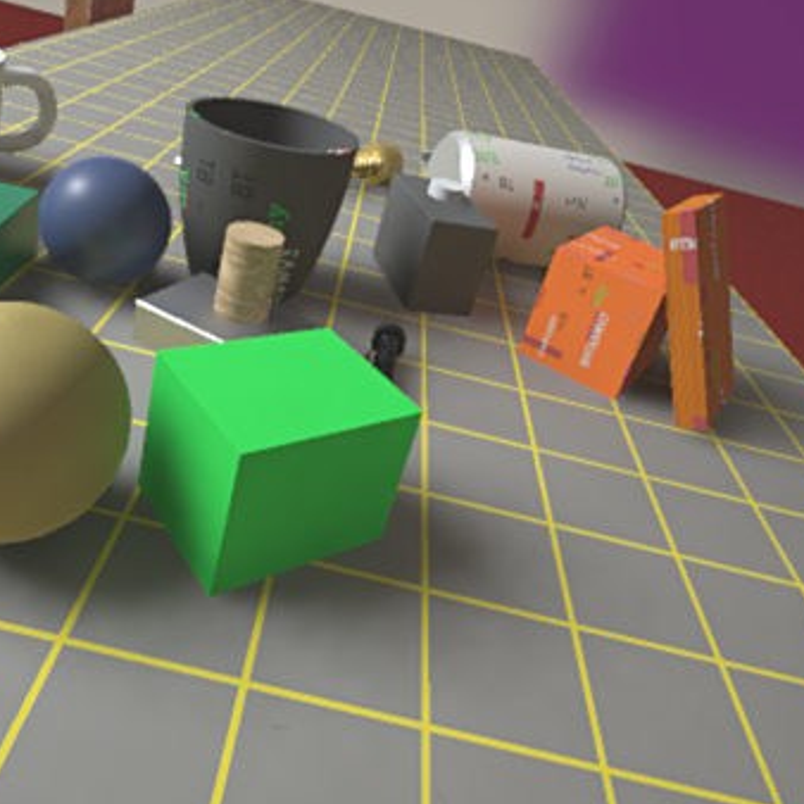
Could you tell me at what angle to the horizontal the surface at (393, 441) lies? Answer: About 90 degrees.
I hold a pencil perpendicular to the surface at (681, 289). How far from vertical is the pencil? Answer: About 90 degrees.
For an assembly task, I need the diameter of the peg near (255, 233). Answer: About 23 millimetres.
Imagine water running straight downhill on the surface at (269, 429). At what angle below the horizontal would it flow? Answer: About 0 degrees.
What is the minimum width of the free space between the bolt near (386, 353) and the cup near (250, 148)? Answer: About 48 millimetres.
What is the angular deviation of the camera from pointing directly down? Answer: About 59 degrees.
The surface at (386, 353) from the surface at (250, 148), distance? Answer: About 103 millimetres.
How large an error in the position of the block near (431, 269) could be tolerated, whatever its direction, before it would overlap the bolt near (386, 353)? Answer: About 51 millimetres.
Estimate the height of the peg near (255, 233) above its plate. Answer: About 35 millimetres.
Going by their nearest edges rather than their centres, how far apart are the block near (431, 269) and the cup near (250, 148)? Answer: About 42 millimetres.
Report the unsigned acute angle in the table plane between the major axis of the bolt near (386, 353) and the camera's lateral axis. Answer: About 85 degrees.
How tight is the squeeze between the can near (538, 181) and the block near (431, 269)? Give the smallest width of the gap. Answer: About 4 millimetres.
